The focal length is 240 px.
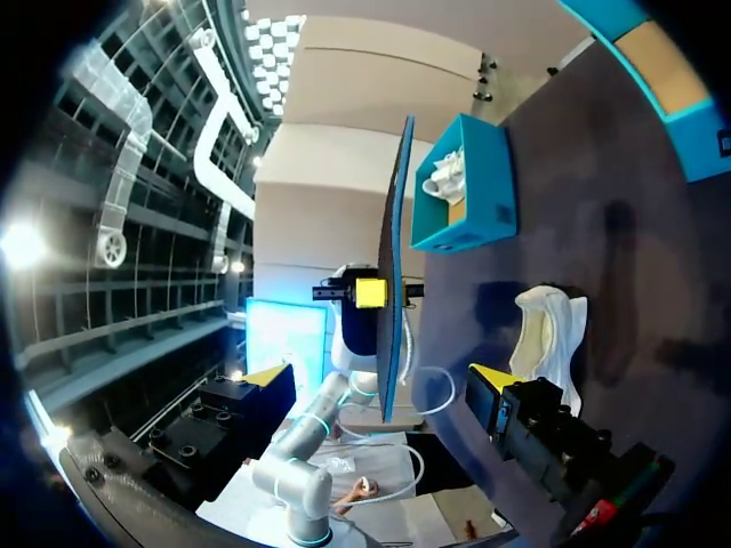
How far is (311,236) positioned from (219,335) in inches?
236.68

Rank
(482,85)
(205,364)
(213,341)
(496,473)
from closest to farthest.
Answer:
(496,473), (482,85), (205,364), (213,341)

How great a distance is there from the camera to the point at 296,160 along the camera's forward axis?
1.644 metres

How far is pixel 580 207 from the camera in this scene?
0.957 feet

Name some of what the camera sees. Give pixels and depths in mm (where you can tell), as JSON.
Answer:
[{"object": "shoe", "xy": [548, 331]}, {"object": "insole", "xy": [394, 264], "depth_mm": 171}]

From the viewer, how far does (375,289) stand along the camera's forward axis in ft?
0.706

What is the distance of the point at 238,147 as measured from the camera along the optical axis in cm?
487.4

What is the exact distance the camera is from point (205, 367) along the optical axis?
5000mm

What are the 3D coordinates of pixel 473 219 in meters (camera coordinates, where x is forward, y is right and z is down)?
(0.446, 0.184, -0.123)

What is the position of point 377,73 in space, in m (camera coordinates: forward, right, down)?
(1.560, -0.036, -1.858)

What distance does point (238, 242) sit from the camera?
5.950 m

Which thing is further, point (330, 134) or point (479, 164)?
point (330, 134)

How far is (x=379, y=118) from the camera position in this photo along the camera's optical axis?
6.086ft

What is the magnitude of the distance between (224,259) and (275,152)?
511.4 cm

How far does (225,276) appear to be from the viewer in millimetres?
5888

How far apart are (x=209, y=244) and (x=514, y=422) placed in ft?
22.413

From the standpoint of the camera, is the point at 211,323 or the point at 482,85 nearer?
the point at 482,85

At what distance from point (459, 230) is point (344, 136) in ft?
6.034
